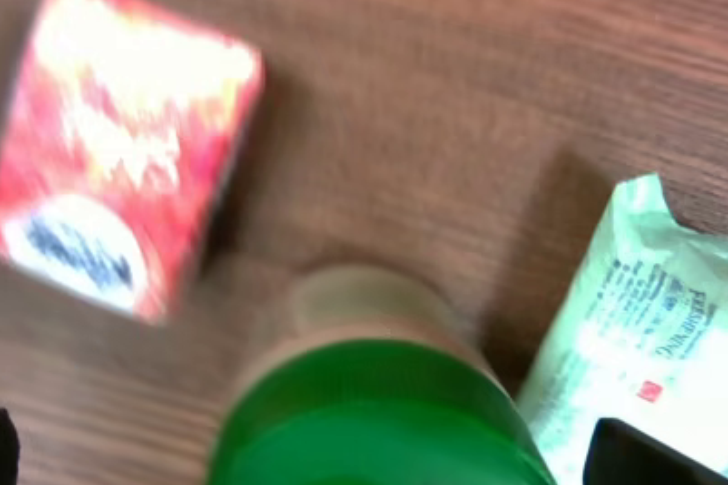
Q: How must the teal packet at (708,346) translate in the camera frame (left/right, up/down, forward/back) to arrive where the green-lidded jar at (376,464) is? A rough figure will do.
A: Left: 9 cm, down: 1 cm and back: 5 cm.
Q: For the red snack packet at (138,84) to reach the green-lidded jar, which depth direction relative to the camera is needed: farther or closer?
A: Closer.
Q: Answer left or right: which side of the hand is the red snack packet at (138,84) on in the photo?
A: Left.
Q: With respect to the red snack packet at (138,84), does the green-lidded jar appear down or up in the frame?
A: Down.
